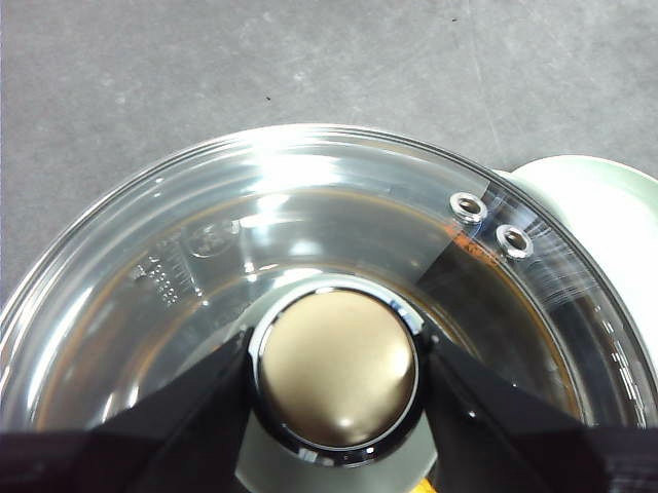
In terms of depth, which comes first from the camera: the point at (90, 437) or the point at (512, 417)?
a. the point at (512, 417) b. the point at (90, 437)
b.
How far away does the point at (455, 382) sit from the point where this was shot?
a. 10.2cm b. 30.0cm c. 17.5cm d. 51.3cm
a.
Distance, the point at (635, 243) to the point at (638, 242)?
0.3cm
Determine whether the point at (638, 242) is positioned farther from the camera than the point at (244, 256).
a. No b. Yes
b.
